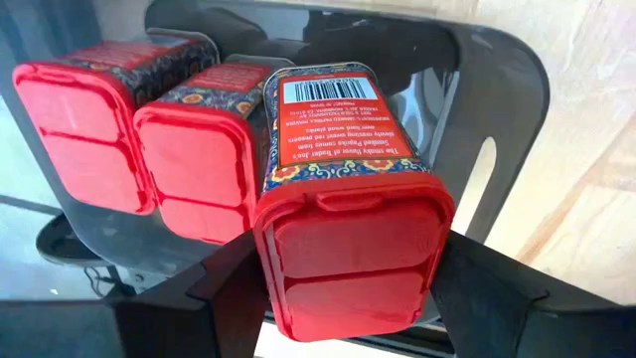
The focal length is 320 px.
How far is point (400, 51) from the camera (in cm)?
16.1
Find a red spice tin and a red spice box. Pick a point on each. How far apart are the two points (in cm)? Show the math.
Red spice tin: at (82, 90), depth ≈ 10.8 cm
Red spice box: at (193, 125), depth ≈ 10.8 cm
Gap across the image ≈ 4.0 cm
Depth gap = 10.8 − 10.8 = 0.0 cm
Distance = √(gap across the image² + depth gap²) = √(4.0² + 0.0²) = 4.0 cm
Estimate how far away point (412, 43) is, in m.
0.158
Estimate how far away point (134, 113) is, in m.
0.113
